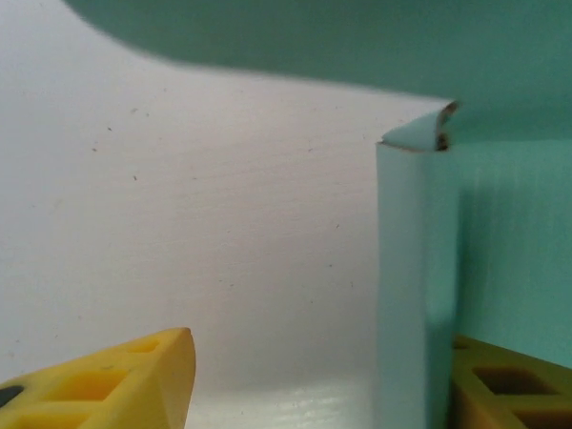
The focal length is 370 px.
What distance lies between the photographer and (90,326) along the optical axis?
119 mm

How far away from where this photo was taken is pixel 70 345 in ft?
0.388

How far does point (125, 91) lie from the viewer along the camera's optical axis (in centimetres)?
12.8

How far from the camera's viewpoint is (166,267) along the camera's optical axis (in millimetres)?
122

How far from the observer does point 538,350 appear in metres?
0.110

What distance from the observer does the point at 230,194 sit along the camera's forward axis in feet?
0.409

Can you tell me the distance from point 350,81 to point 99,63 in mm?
88

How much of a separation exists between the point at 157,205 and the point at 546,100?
0.427 ft

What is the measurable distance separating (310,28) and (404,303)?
0.095 metres

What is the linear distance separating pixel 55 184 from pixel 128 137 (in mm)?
28

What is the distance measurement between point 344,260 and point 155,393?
70 mm

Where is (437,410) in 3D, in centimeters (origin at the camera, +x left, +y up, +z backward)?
(-2.9, -3.8, -7.2)

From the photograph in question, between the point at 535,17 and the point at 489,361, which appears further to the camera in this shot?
the point at 535,17

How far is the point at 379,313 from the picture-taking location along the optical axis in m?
0.120

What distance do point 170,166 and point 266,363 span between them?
7.2 centimetres

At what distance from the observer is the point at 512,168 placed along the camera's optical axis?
115mm

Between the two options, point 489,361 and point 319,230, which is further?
point 319,230

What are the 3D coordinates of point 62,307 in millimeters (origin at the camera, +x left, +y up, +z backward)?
(71, -30, -120)

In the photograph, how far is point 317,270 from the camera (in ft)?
0.401

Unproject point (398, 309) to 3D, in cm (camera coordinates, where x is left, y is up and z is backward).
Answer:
(-3.4, -2.9, -11.4)
